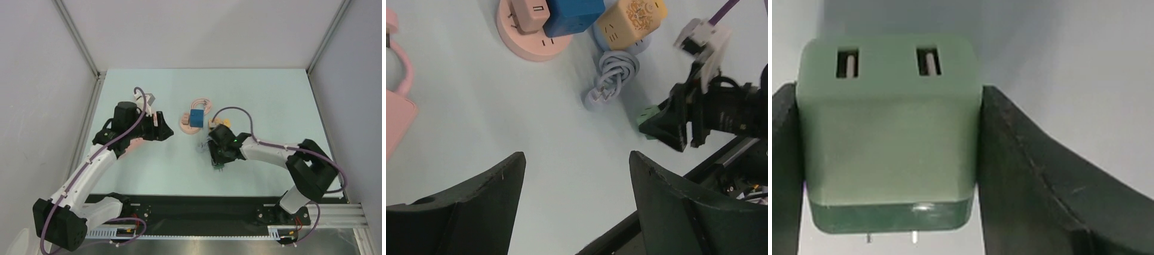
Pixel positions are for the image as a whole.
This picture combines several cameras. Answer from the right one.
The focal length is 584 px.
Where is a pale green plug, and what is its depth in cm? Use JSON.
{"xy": [889, 124], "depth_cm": 12.5}
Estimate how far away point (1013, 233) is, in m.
0.10
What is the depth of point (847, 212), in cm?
13.6
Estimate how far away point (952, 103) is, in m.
0.12
